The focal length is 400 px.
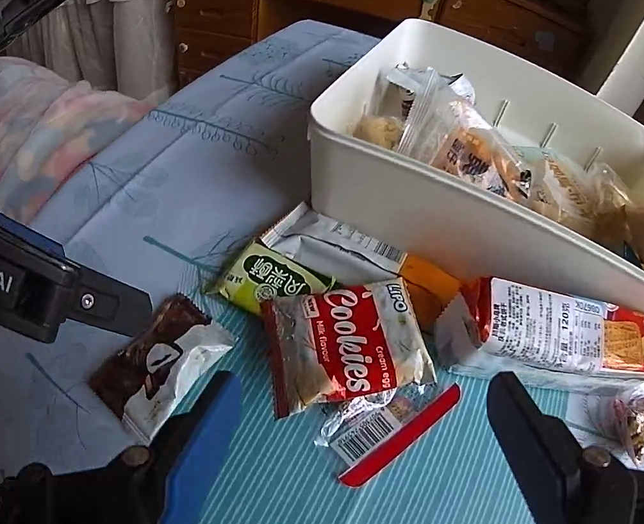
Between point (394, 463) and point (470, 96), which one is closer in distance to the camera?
point (394, 463)

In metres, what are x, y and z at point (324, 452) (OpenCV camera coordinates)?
(0.000, 0.102, 0.193)

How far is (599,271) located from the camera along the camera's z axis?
0.187m

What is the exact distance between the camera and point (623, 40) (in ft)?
1.440

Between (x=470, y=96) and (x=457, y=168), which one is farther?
(x=470, y=96)

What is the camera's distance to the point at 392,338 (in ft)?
0.620

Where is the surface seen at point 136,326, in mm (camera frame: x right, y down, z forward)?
(-73, 24, 140)

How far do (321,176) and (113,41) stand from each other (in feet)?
4.342

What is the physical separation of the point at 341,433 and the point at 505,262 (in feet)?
0.460

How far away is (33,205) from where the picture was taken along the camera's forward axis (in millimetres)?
434

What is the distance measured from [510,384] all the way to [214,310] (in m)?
0.184

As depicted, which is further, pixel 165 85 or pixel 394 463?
pixel 165 85

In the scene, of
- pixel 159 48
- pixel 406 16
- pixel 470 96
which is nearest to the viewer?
pixel 470 96

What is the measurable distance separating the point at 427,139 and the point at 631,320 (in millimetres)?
177

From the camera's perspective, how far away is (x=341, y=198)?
244mm

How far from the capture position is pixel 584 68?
614 mm

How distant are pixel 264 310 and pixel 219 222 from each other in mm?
89

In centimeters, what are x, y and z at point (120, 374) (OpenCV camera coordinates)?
(-11.7, 6.3, 19.7)

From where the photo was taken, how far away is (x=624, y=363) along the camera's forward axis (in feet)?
0.567

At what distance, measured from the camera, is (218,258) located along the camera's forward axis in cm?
25.9

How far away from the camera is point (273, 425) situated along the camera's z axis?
7.87 inches

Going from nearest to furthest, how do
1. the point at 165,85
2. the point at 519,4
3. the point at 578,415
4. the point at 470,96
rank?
the point at 578,415, the point at 470,96, the point at 519,4, the point at 165,85

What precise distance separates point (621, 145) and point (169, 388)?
0.468m
